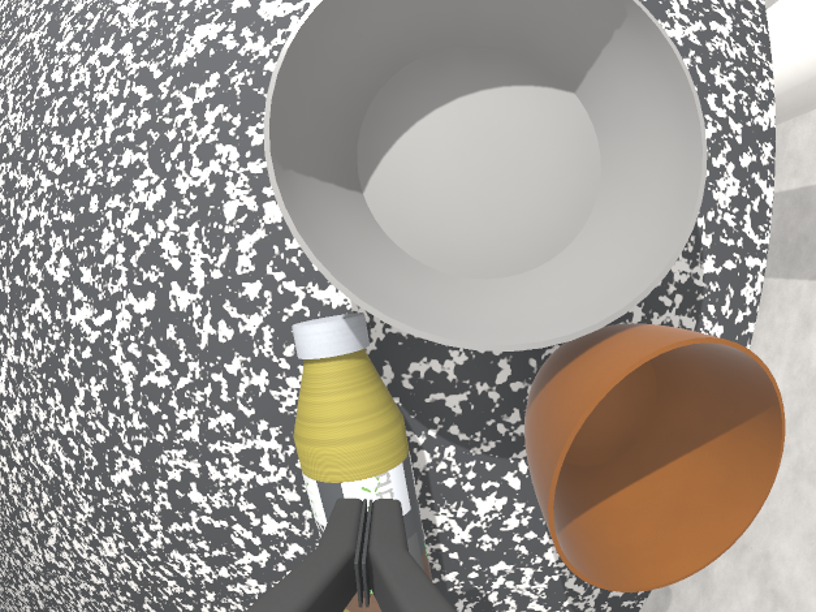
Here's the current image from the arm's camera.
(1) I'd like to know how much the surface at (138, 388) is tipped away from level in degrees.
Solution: roughly 0 deg
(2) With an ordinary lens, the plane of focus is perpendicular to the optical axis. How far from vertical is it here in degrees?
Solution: roughly 84 deg
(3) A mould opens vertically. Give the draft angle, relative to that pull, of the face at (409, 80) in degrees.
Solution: roughly 90 deg
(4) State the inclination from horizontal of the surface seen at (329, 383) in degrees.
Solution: roughly 20 deg
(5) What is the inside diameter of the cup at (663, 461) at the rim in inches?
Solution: roughly 3.3 in
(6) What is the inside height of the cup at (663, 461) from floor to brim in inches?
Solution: roughly 3.2 in
